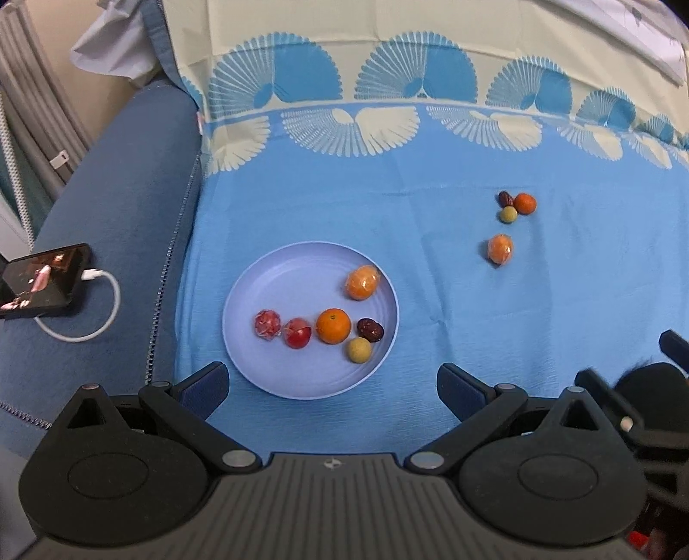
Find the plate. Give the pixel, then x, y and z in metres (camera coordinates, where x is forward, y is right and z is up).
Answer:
(258,275), at (0.397, -0.098, 0.015)

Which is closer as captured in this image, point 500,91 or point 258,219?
point 258,219

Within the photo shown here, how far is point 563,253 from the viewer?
395mm

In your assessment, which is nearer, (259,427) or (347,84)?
(259,427)

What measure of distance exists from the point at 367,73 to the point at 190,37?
364mm

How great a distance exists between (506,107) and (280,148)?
0.535 meters

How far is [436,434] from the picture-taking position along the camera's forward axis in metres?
0.296

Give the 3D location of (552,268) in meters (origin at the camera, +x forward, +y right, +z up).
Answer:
(0.384, 0.312, 0.028)

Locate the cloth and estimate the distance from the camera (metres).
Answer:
(430, 206), 0.461 metres

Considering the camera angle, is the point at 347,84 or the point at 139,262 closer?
the point at 139,262

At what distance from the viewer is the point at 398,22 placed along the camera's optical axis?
45.5 centimetres

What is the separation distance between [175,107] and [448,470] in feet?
2.093

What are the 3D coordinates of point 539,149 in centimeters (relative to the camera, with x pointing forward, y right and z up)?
(52.2, 42.4, 28.6)

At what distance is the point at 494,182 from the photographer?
479 mm

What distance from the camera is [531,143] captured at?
0.534 meters

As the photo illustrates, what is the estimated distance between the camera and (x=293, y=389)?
1.062ft

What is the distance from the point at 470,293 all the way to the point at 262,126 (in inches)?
19.70

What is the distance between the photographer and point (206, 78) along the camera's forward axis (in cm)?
48.9

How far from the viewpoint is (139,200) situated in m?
0.346
